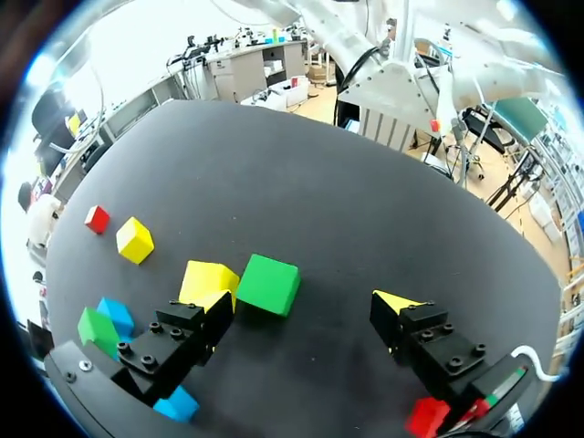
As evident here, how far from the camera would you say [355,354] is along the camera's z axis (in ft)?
0.34

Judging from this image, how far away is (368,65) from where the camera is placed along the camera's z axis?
342 mm

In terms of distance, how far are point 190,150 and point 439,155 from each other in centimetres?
180.9

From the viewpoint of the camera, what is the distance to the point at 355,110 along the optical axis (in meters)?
1.15

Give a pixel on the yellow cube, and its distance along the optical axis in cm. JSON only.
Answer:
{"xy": [208, 283], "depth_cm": 10.0}

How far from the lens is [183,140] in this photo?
0.26 m

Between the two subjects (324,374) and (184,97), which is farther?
(184,97)

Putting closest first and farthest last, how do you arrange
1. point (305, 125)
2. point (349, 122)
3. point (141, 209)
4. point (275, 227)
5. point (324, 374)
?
1. point (324, 374)
2. point (275, 227)
3. point (141, 209)
4. point (305, 125)
5. point (349, 122)

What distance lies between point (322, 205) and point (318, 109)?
200.7cm

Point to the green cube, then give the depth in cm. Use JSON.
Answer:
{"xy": [268, 283], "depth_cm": 10.7}

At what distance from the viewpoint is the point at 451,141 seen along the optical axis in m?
1.51

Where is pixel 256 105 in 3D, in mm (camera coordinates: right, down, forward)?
(-413, -1101, 1521)

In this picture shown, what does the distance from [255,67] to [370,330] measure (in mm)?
2113

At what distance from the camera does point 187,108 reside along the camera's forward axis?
350 millimetres

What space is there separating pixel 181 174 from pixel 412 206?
27.5 centimetres

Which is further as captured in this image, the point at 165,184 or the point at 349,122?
the point at 349,122

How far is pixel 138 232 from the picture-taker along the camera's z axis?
134 mm

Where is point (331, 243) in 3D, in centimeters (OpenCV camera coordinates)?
(2.4, 1.6, 15.1)

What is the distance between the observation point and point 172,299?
128 mm
